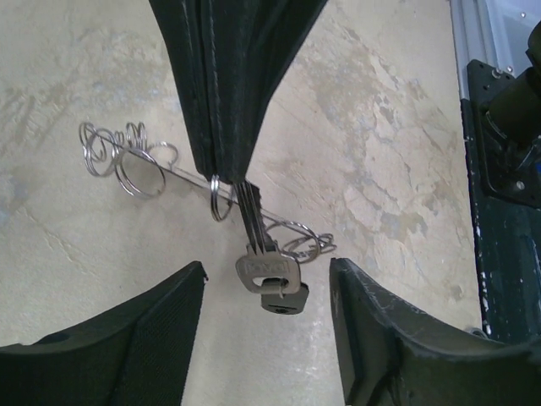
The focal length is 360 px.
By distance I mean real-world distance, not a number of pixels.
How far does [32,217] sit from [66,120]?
0.077m

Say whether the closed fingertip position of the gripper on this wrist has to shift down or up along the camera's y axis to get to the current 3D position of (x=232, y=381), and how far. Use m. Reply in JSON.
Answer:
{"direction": "down", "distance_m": 0.082}

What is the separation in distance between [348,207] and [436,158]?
0.422 ft

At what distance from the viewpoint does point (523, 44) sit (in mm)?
512

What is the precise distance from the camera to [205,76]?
3.60 inches

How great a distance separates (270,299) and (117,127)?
0.193m

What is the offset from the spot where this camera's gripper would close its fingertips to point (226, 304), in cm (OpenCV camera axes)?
(-2.9, 4.1, 9.0)

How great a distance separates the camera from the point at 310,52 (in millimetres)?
377

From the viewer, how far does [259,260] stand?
138mm

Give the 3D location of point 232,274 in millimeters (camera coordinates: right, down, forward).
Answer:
(-26, 49, 249)

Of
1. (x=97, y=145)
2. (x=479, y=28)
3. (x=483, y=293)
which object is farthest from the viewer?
(x=479, y=28)

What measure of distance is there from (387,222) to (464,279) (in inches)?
3.24

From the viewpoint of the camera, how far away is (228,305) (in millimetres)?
239

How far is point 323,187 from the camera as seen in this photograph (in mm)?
303

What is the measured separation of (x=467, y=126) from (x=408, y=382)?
40.3cm

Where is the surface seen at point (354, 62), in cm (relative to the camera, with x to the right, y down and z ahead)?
(9.2, -15.3, 39.0)

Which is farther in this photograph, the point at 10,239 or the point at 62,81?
the point at 62,81

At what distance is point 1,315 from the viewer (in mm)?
204

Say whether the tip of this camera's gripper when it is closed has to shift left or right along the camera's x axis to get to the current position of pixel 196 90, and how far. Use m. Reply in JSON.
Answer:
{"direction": "left", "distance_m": 0.019}

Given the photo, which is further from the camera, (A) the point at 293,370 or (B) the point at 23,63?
(B) the point at 23,63

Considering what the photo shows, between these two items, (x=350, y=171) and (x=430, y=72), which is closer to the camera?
(x=350, y=171)

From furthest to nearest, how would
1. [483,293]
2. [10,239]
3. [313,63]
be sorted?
[313,63], [483,293], [10,239]

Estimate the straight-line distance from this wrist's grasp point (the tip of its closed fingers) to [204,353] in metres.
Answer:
0.107

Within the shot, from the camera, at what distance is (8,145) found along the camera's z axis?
0.812ft

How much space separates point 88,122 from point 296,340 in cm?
21.4

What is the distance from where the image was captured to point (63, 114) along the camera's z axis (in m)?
0.268

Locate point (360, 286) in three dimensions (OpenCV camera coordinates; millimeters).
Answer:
(29, 27, 114)
